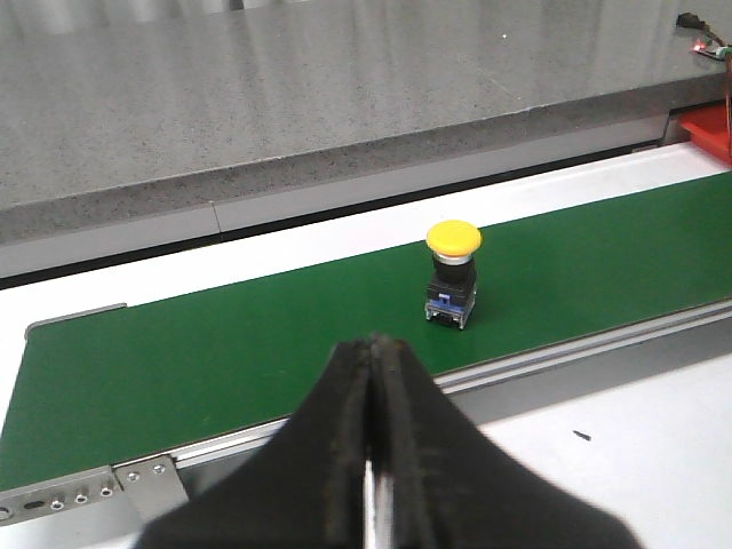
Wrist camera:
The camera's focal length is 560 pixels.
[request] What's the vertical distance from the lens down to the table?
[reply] ~37.5 centimeters
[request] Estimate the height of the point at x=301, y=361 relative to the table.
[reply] ~6.7 centimeters
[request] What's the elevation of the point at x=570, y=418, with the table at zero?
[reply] ~0.0 centimeters
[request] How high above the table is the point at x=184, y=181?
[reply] ~8.5 centimeters
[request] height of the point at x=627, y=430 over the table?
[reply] ~0.0 centimeters
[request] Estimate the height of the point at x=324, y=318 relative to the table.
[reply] ~6.6 centimeters
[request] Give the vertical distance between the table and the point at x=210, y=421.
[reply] ~6.8 centimeters
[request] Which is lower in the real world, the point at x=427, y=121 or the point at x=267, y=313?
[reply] The point at x=267, y=313
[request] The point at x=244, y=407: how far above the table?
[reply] ~6.7 centimeters
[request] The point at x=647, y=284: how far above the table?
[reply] ~7.1 centimeters
